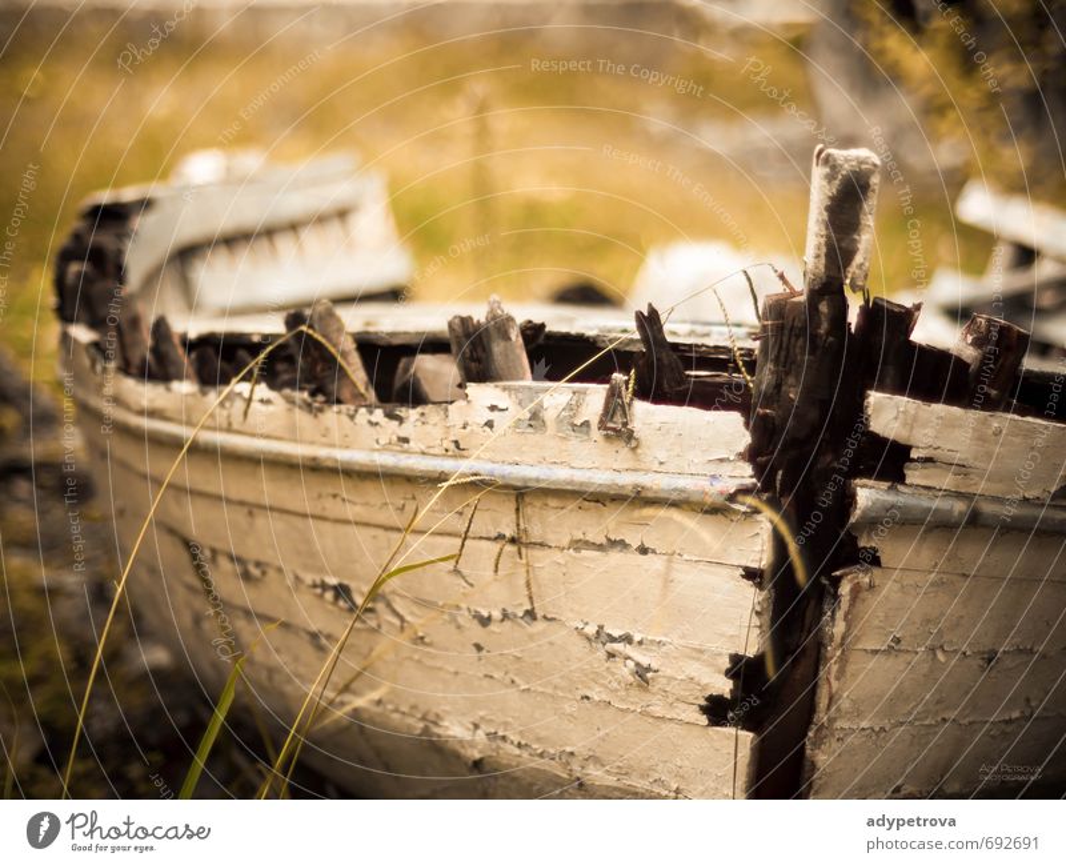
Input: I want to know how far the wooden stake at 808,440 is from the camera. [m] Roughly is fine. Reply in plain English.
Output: Its depth is about 1.5 m.
